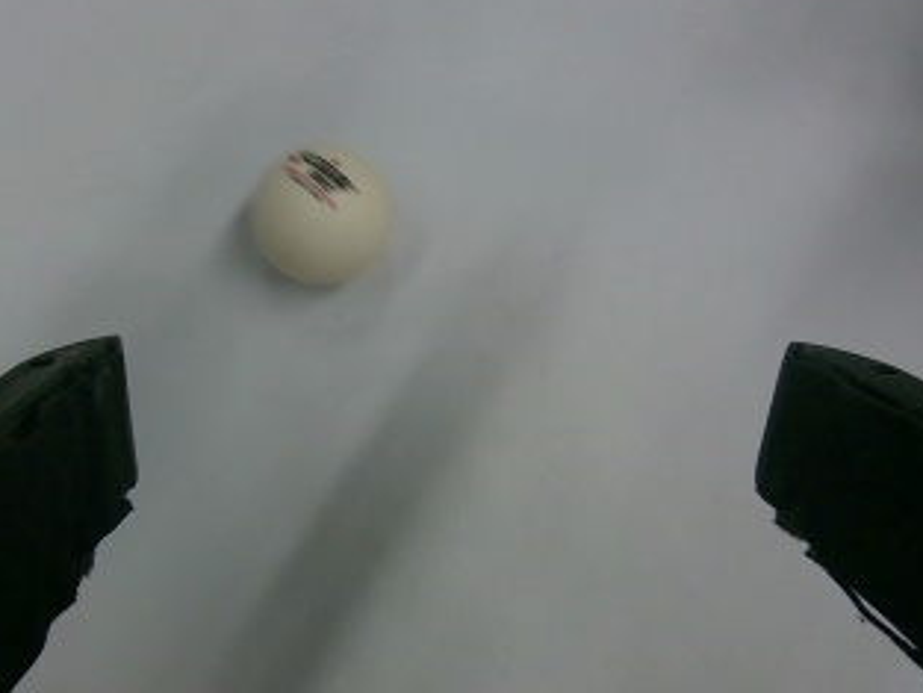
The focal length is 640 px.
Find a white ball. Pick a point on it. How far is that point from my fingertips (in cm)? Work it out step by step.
Where the fingertips would meet: at (444, 376), depth ≈ 11.2 cm
White ball: at (319, 213), depth ≈ 16.7 cm
Ahead = object depth - fingertip depth = 16.7 - 11.2 = 5.5 cm
Right of the fingertips ≈ -2.7 cm
Down from the fingertips ≈ -3.9 cm
Total distance = √(ahead² + right² + down²) = √(5.5² + (-2.7)² + (-3.9)²) = 7.3 cm
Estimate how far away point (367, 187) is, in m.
0.17
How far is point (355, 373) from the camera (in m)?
0.20
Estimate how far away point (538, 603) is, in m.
0.18
